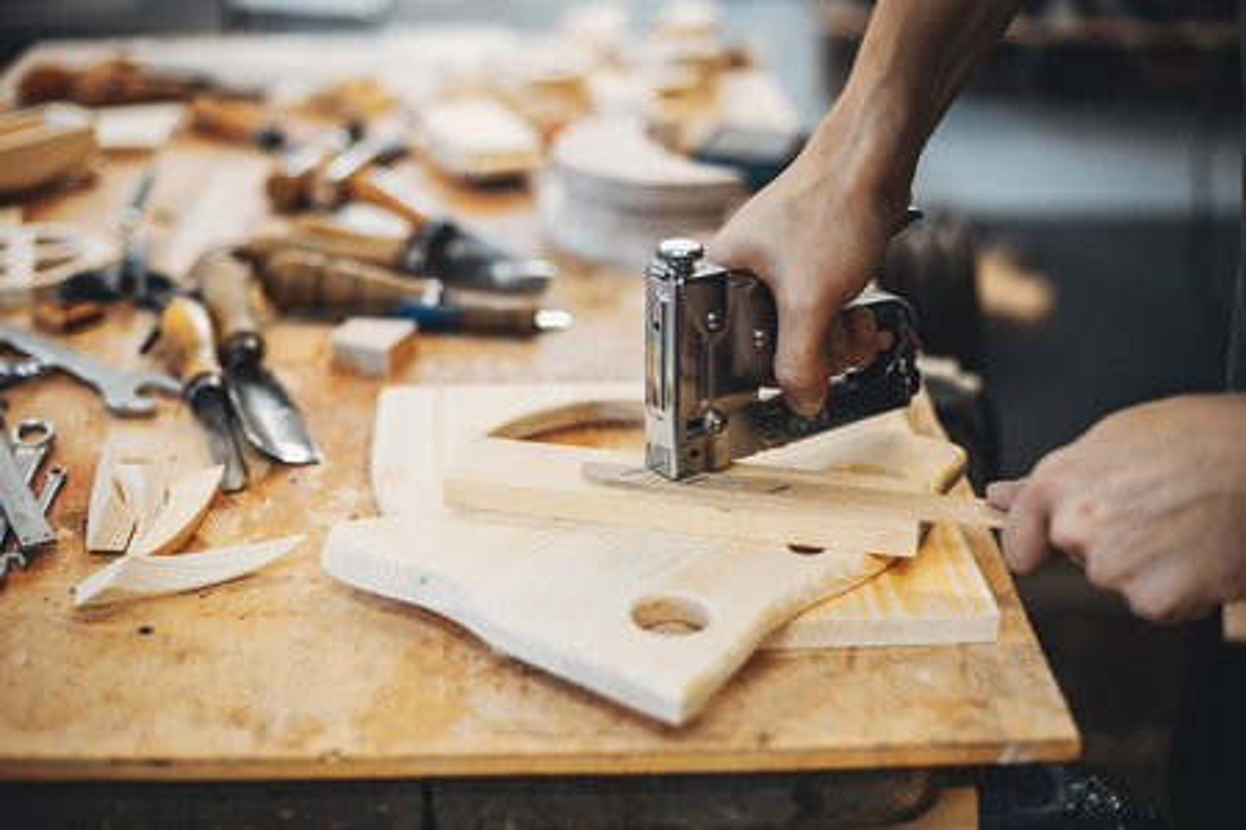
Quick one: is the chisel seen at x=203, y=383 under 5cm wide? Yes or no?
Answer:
Yes
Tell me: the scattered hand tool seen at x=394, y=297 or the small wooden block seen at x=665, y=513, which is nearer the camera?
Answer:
small wooden block
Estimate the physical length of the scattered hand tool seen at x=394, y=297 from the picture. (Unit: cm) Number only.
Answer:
23.8
